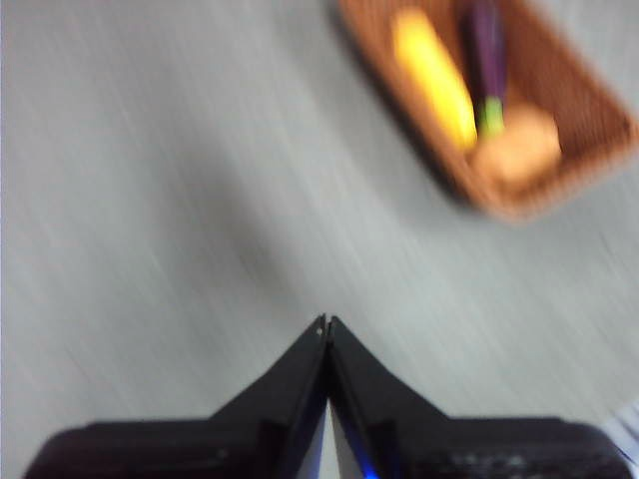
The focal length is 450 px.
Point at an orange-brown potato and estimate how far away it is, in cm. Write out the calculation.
Position in the image: (519, 150)
Edges: (499, 132), (546, 175)
Size in the image = √((546 − 499)² + (175 − 132)²) = 64 px
True size ≈ 5.9 cm
Depth = focal length × true size ÷ size in the image = 450 × 5.9 ÷ 64 = 41.5 cm
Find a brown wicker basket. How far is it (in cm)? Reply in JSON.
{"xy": [583, 111], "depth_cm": 43.4}
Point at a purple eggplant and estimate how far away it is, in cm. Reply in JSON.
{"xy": [486, 55], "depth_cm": 46.4}
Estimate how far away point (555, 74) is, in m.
0.442
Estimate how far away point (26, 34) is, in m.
0.462
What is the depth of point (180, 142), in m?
0.435
